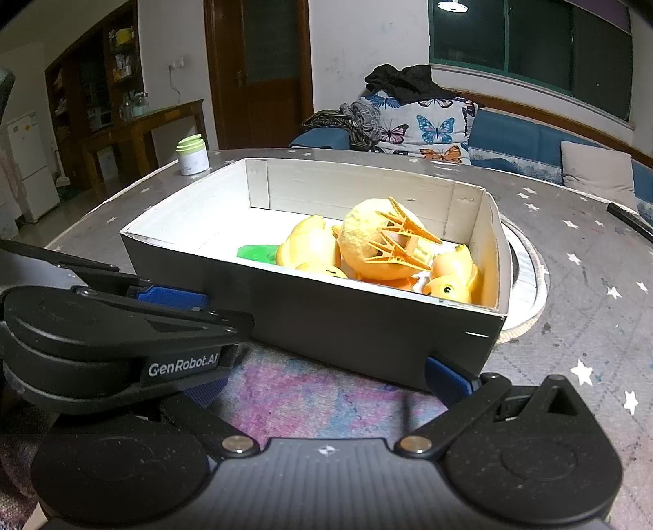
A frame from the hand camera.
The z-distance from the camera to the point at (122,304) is 94 millimetres.
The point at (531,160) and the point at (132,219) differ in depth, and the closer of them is the point at (132,219).
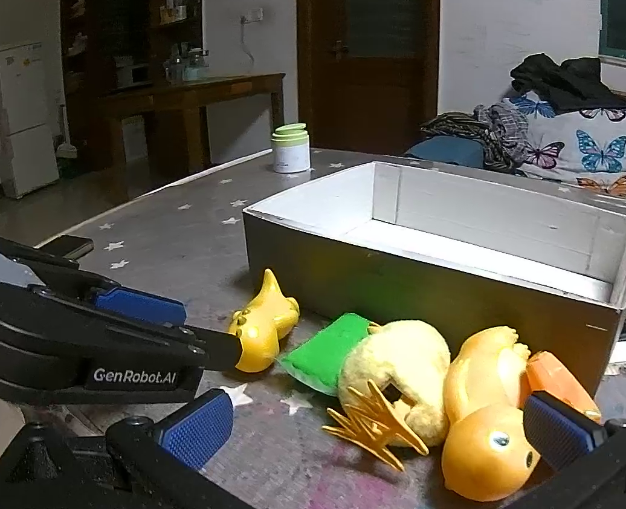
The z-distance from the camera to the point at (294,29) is 2442 millimetres.
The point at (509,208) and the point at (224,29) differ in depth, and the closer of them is the point at (509,208).
